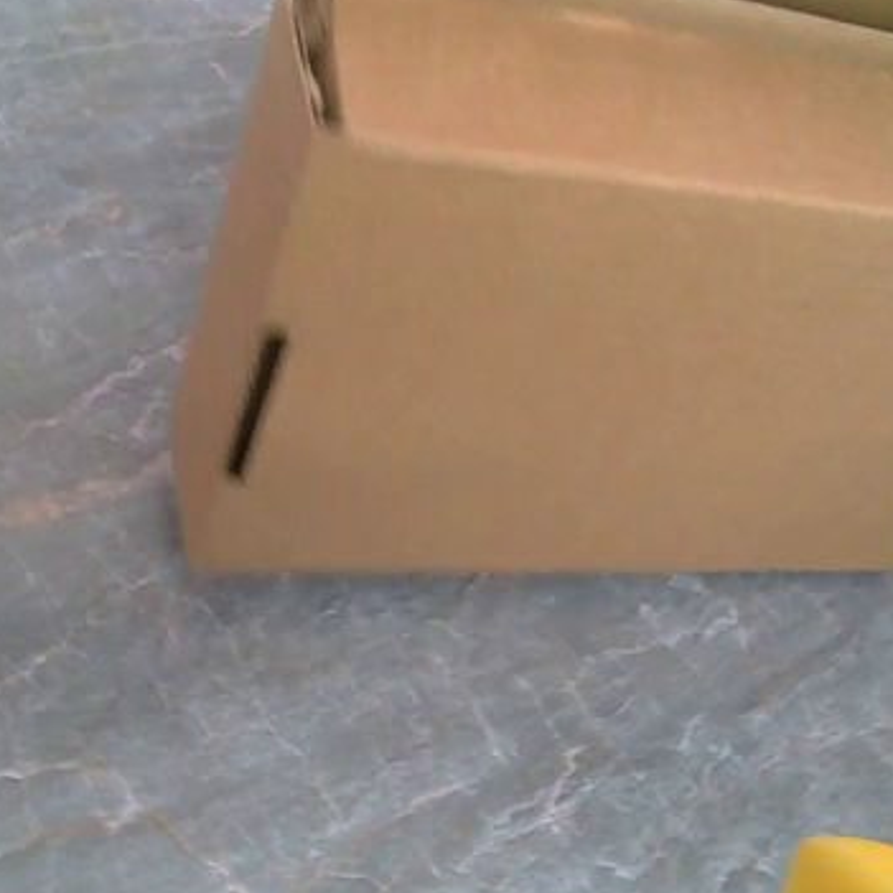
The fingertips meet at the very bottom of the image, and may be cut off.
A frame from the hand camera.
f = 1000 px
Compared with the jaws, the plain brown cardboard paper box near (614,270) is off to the right.
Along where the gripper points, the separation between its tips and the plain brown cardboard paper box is 14.7 centimeters.
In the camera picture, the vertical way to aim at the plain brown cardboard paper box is up.
